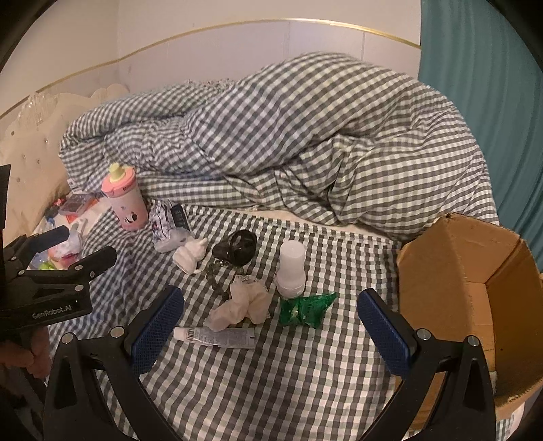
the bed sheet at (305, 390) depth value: 8.1 in
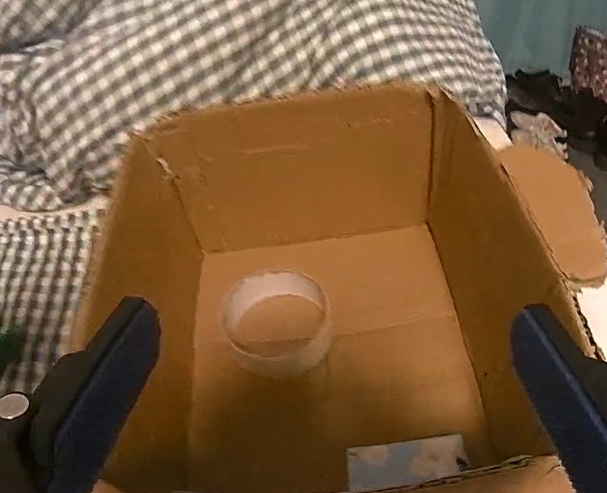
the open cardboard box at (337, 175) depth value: 15.8 in
